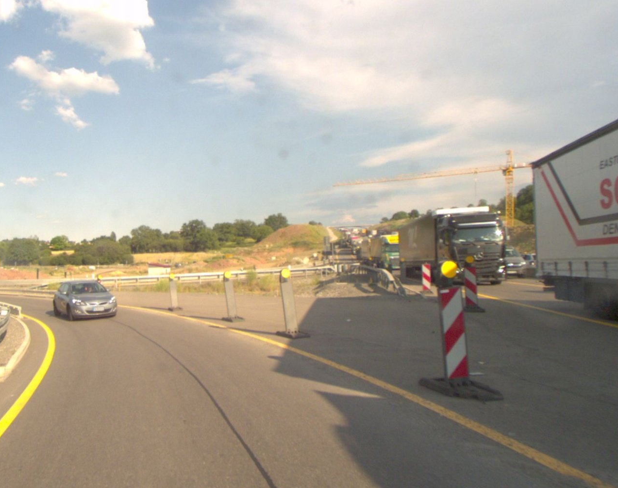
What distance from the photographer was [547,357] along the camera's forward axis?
8232 millimetres

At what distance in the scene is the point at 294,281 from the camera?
46682 mm

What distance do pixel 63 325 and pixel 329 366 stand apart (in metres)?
10.8

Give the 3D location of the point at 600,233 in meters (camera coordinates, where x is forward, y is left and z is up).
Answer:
(11.30, -5.66, 0.15)

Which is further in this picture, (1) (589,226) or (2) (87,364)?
(1) (589,226)

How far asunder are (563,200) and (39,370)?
41.1ft

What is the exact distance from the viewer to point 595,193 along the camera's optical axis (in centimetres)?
1148

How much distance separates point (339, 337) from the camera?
10.6 metres

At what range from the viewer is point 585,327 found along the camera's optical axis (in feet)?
37.5

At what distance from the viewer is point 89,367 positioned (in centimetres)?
726

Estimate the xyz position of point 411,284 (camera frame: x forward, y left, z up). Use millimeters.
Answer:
(29704, -5571, -2547)

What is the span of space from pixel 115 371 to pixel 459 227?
20.7 metres

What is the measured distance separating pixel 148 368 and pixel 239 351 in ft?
7.20

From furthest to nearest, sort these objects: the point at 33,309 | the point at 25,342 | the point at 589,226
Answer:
the point at 33,309 → the point at 589,226 → the point at 25,342

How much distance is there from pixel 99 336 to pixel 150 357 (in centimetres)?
407

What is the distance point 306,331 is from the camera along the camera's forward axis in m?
11.6

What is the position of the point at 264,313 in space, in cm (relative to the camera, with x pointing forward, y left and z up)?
(1578, 176, -248)

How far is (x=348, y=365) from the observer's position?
25.0ft

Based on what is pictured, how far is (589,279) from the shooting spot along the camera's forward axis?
1181 centimetres

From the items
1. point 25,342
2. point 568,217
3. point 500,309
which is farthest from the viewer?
point 500,309

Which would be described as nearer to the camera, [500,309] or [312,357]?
[312,357]

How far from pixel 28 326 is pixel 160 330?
617 cm

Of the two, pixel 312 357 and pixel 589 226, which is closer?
pixel 312 357
